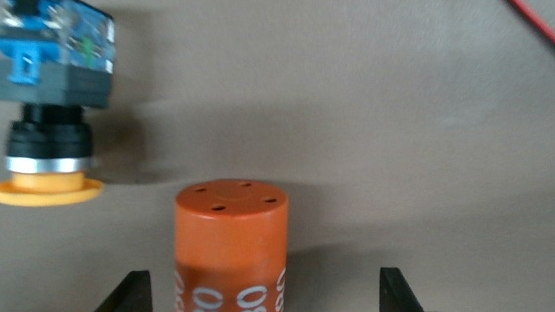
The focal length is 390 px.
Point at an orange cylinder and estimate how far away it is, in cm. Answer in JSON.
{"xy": [230, 221], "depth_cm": 12.9}
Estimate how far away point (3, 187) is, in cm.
14.6
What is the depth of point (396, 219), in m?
0.18
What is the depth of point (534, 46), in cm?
16.1
